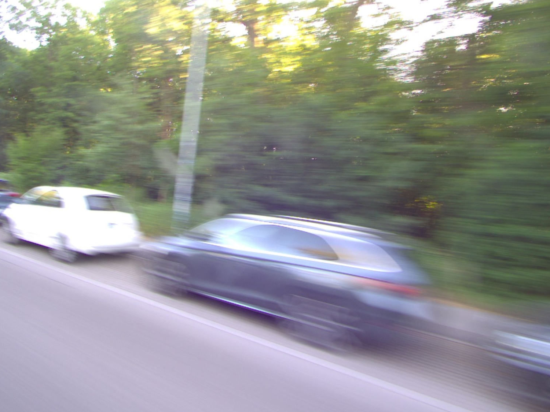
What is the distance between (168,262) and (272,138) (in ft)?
19.7

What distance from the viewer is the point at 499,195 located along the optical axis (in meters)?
8.35

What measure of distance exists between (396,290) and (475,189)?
5646 mm

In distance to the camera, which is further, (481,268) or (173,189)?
(173,189)

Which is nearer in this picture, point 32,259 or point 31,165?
point 32,259

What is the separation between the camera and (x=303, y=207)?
373 inches

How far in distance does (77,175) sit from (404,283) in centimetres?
2653

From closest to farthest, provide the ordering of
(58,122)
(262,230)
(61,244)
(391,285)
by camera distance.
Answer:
(391,285) < (262,230) < (61,244) < (58,122)

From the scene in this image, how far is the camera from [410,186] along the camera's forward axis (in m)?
12.7

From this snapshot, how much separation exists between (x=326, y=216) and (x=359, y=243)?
19.7 feet

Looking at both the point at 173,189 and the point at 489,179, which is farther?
the point at 173,189

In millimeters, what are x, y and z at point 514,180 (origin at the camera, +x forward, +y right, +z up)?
(7927, 5043, 512)

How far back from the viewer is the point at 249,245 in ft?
16.4

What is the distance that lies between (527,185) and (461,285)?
237cm

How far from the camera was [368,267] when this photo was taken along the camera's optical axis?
4262mm

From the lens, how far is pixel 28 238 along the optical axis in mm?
7894

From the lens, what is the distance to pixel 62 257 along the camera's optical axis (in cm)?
716

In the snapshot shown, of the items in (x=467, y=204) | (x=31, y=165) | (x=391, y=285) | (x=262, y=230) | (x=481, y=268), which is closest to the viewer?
(x=391, y=285)

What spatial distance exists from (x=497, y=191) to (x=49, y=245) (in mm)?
9792

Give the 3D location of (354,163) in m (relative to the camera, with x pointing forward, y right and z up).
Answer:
(9.89, 2.13, 1.09)

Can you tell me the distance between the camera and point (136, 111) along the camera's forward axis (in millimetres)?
13872

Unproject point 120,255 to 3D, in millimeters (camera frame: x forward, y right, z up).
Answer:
(8322, -3655, -1124)

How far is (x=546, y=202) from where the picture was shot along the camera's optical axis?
7914 mm
